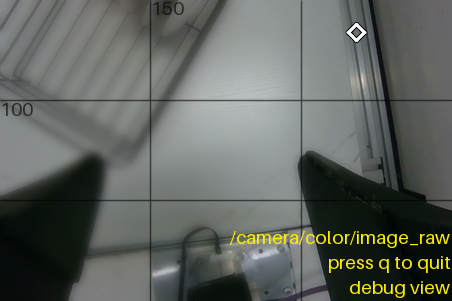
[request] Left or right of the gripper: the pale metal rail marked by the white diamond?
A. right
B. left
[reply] A.
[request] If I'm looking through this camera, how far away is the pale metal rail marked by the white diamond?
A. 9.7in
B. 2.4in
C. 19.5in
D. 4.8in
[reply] C.
